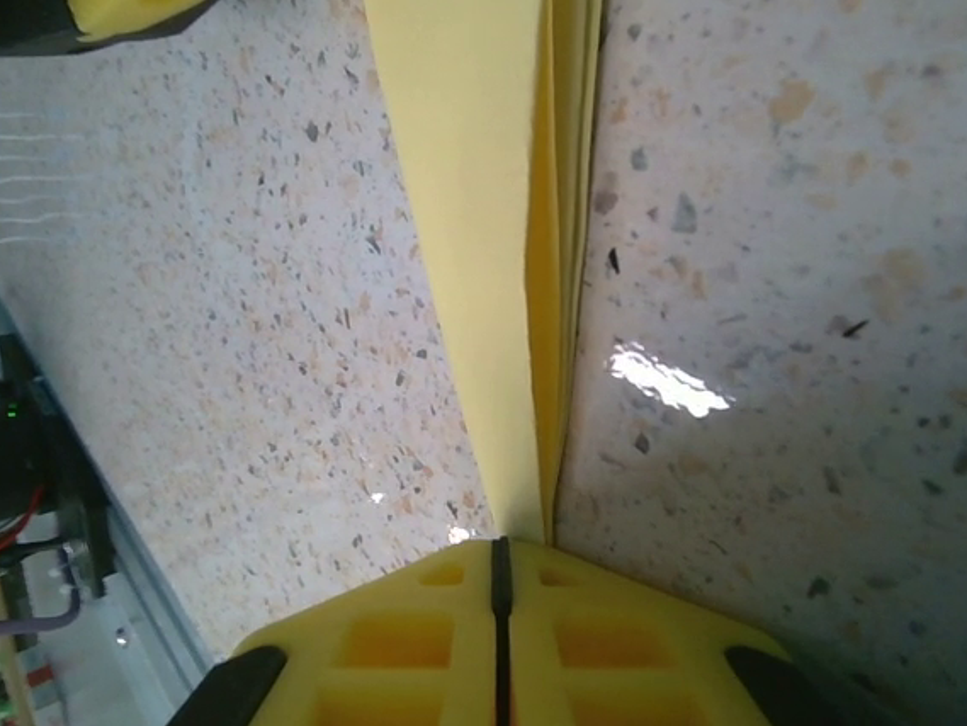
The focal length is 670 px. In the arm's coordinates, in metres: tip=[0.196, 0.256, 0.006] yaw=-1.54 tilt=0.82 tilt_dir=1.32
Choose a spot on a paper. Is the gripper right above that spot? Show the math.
Paper: pixel (481, 0)
Where the gripper would land: (520, 567)
Offset right in the picture ~ -0.003 m
Offset up in the picture ~ 0.074 m
Picture right, in the arm's axes = (cos(yaw), sin(yaw)) = (cos(-1.54), sin(-1.54)) = (0.031, -1.000)
Picture up, in the arm's axes = (-sin(yaw), cos(yaw)) = (1.000, 0.031)
Move = offset right * picture right + offset up * picture up = -0.003 * (0.031, -1.000) + 0.074 * (1.000, 0.031) = (0.074, 0.005) m
Target = tip + move = (0.196, 0.256) + (0.074, 0.005) = (0.270, 0.261) m
Distance to move = sqrt(0.074**2 + 0.005**2) = 0.074 m
Lined up (within 0.02 m)? 0.074 >= 0.02, so no
